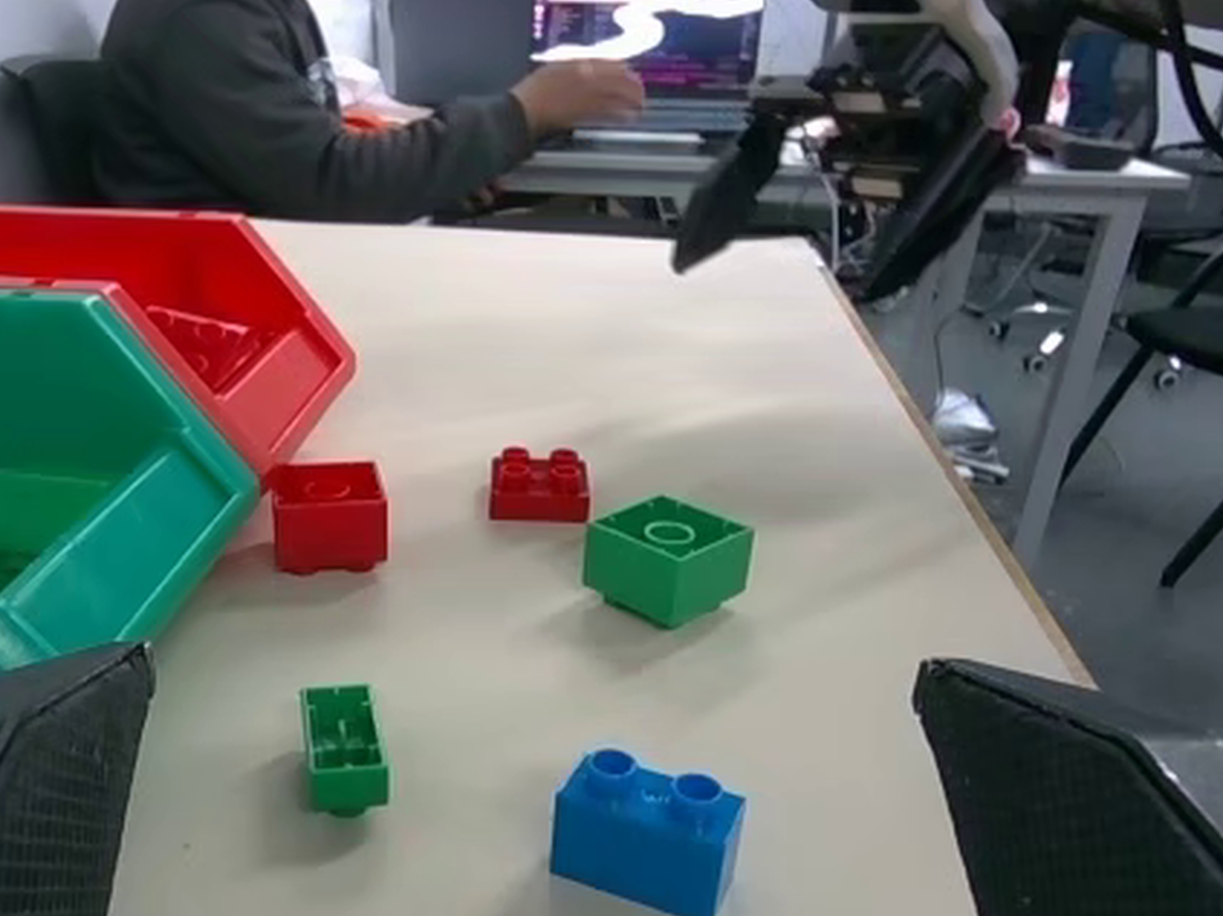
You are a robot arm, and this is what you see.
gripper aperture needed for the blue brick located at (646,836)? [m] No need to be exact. around 0.03 metres
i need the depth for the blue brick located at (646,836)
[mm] around 210 millimetres
